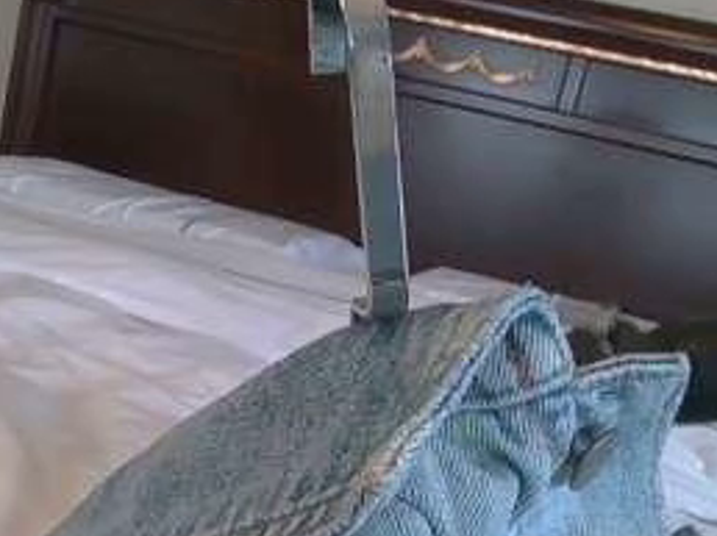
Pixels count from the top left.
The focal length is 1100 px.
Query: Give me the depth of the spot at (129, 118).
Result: About 2.36 meters.
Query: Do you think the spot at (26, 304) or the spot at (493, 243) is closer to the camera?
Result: The spot at (26, 304).
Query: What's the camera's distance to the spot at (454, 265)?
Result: About 2.15 meters.
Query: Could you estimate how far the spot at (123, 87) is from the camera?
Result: About 2.37 meters.
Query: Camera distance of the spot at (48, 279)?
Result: About 1.19 meters.
